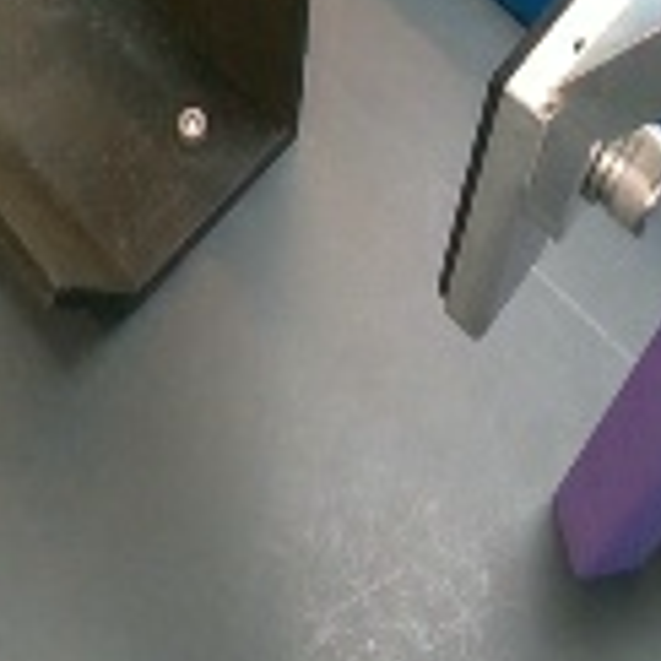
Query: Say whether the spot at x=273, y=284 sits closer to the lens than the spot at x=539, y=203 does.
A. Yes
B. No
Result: B
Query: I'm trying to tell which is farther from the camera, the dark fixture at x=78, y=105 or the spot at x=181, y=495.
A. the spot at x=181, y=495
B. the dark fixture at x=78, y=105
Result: B
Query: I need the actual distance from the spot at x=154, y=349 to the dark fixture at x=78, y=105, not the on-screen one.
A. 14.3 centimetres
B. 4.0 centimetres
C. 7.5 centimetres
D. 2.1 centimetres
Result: C
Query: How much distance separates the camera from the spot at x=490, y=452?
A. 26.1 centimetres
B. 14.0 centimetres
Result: A
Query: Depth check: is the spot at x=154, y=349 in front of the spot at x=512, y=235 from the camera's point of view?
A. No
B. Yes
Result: A
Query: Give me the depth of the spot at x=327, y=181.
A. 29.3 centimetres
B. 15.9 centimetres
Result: A
